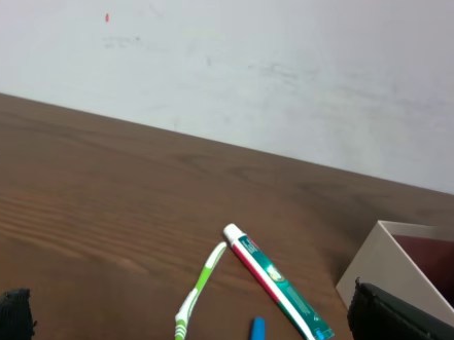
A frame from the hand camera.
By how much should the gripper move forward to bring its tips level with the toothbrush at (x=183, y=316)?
Looks like 130 millimetres.
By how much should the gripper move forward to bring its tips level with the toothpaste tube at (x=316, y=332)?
Looks like 133 millimetres.
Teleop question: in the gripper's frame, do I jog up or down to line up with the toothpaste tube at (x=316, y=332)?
Shift down.
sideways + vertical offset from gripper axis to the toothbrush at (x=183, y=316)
Move the gripper 1 millimetre to the left and 148 millimetres down.
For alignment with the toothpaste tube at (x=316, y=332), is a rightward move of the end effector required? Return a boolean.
True
